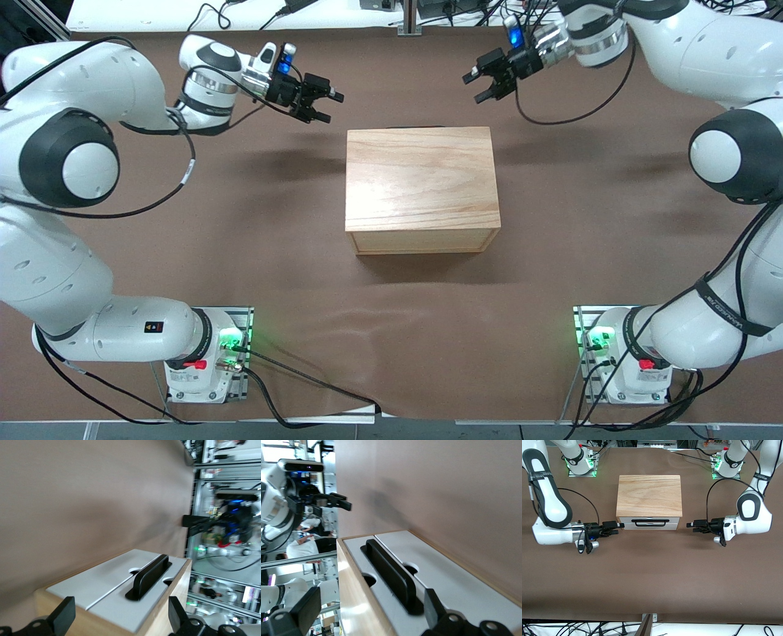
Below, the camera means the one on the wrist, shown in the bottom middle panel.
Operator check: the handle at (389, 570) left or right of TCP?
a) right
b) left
a) right
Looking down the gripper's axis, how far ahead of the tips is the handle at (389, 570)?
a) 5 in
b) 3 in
a) 5 in
